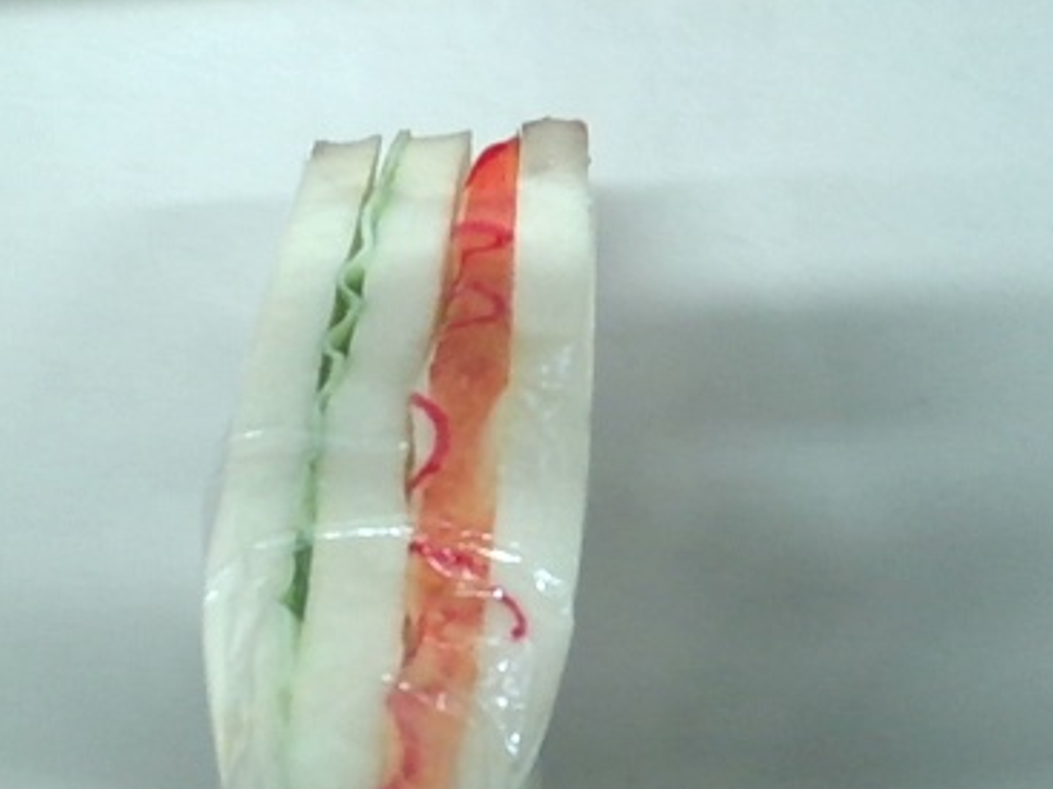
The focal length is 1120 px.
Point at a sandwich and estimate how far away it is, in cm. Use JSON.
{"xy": [394, 583], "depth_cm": 12.9}
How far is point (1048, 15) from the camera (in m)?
0.231
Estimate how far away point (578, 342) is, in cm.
15.1
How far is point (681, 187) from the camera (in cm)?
24.6
